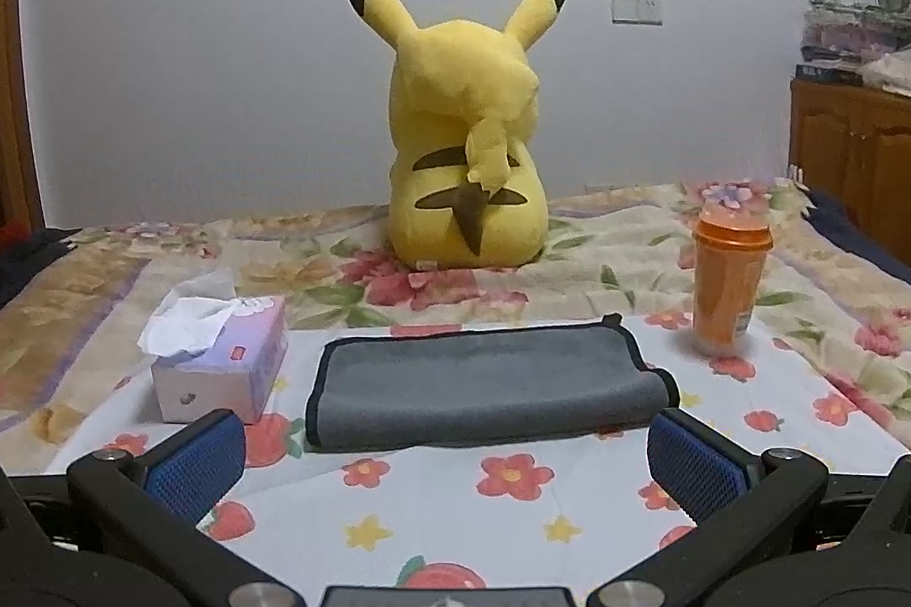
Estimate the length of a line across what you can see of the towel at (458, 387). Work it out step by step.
Real span ~ 29.7 cm
Opposite edges: (307, 400), (665, 371)
Span in the image = sqrt((665 - 307)**2 + (400 - 371)**2) = 359 px
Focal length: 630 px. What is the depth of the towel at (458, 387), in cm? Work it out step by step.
Distance from the camera = focal length * real span / span in the image = 630 * 29.7 / 359 = 52.1 cm
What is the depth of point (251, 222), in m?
1.122
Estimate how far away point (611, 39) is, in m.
1.803
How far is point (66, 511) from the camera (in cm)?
8.2
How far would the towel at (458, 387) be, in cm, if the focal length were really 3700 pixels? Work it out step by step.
Distance from the camera = focal length * real span / span in the image = 3700 * 29.7 / 359 = 306.1 cm
